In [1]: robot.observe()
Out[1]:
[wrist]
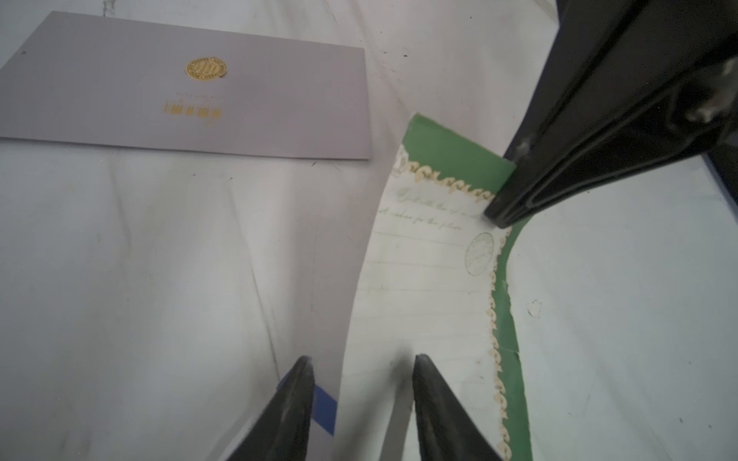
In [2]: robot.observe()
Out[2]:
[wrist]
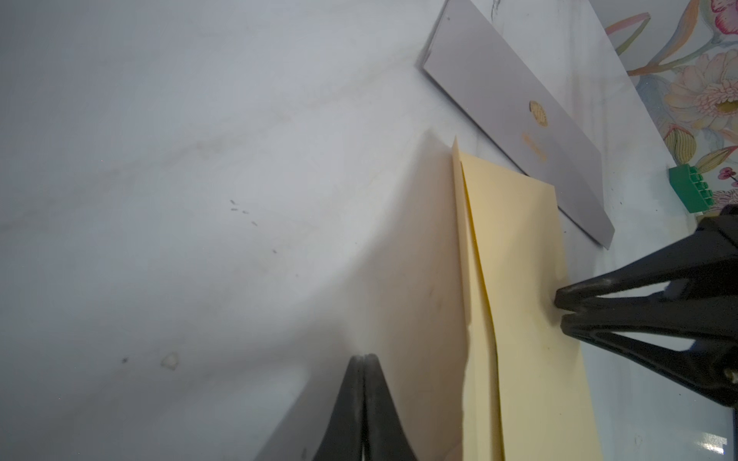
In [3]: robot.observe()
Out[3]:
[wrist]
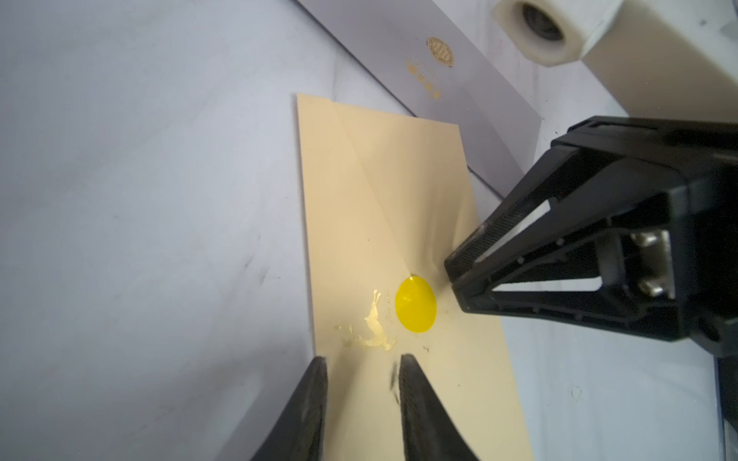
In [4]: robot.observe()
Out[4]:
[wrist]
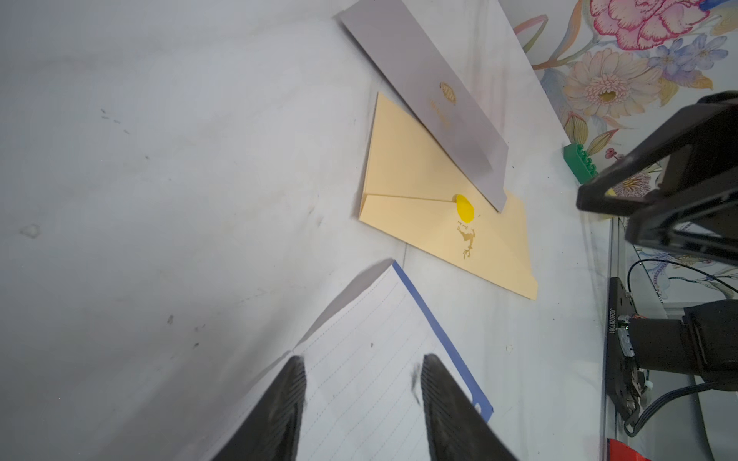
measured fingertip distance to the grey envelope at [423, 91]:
23.1 cm
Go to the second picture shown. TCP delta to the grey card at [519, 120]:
Right: 12.3 cm, up: 6.4 cm and forward: 15.7 cm
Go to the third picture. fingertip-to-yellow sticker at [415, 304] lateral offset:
Right: 2.5 cm
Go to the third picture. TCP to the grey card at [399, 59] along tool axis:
14.0 cm
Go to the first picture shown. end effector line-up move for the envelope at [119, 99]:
Left: 14.9 cm and up: 8.1 cm
